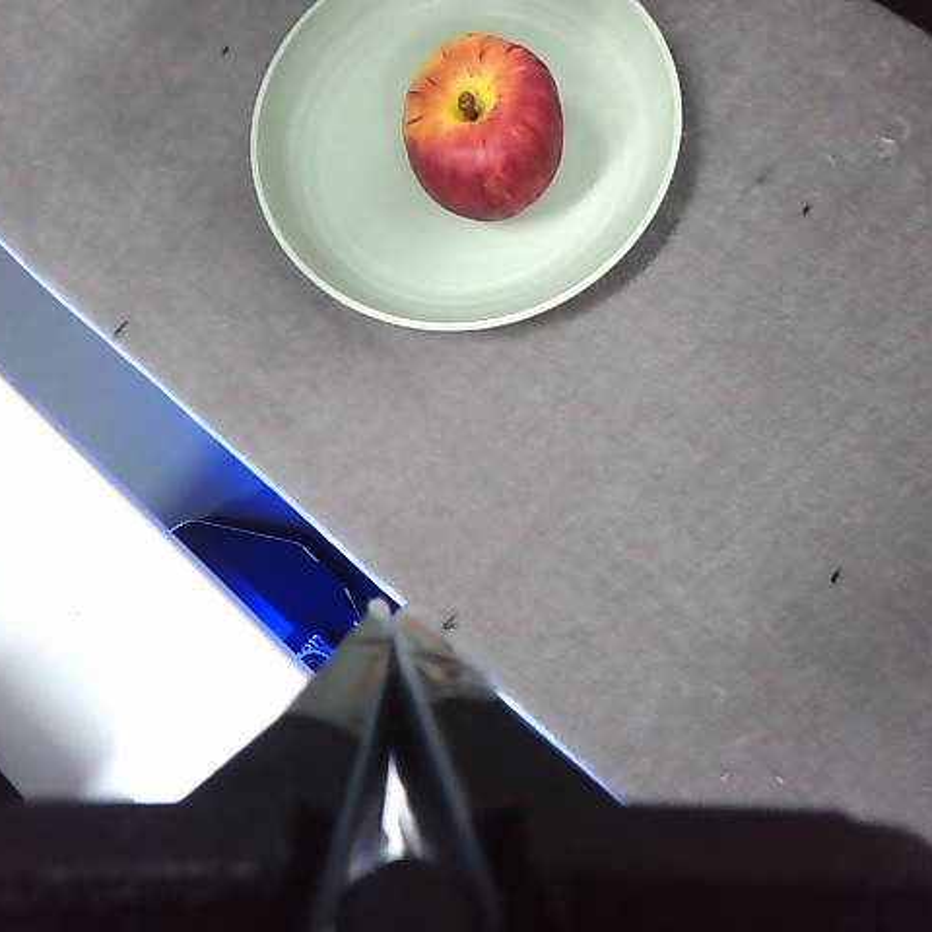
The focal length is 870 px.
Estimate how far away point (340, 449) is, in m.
0.411
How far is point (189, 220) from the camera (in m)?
0.446
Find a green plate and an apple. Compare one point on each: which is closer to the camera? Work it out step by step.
Green plate: at (350, 214), depth ≈ 43.3 cm
Apple: at (484, 117), depth ≈ 36.0 cm
Depths: 36.0 < 43.3
Answer: apple
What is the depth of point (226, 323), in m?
0.432
